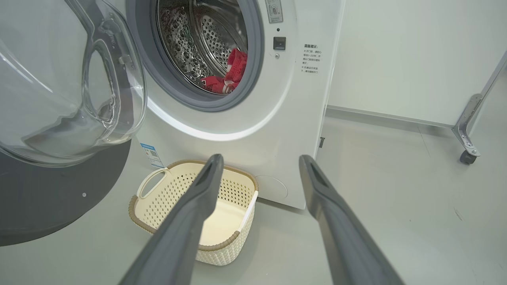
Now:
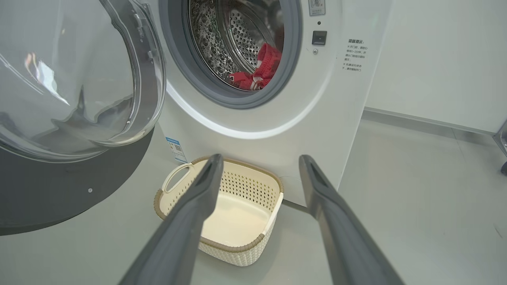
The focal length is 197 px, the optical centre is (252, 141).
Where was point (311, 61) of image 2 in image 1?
[274, 65]
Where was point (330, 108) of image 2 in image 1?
[295, 108]
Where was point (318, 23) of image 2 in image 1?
[277, 29]
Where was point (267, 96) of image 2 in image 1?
[237, 99]
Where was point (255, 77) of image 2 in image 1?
[226, 81]
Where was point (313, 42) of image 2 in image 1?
[275, 48]
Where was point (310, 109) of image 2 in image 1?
[277, 110]
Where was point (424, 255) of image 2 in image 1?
[392, 242]
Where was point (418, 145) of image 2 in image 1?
[386, 140]
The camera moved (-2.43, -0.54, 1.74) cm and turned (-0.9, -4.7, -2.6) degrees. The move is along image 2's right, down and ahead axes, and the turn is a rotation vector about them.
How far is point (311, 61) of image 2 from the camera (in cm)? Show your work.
Same point in image 1: (274, 65)
Lens distortion: small
Without the rotation = (274, 65) rotated by (0.9, 4.7, 2.6) degrees = (294, 62)
Parallax in x = 294 − 311 = -17 px
Pixels from centre = 294 − 252 = 42 px
Depth = (focal length × move right − pixels from centre × move ahead) / parallax = (197 × (-2.43) − 42 × 1.74) / (-17) = (-478.71 − 73.08) / (-17) = -551.79 / (-17) = 32.5 cm
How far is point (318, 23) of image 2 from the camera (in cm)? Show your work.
Same point in image 1: (277, 29)
Lens distortion: small
Without the rotation = (277, 29) rotated by (0.9, 4.7, 2.6) degrees = (299, 25)
Parallax in x = 299 − 318 = -19 px
Pixels from centre = 299 − 252 = 47 px
Depth = (focal length × move right − pixels from centre × move ahead) / parallax = (197 × (-2.43) − 47 × 1.74) / (-19) = (-478.71 − 81.78) / (-19) = -560.49 / (-19) = 29.5 cm
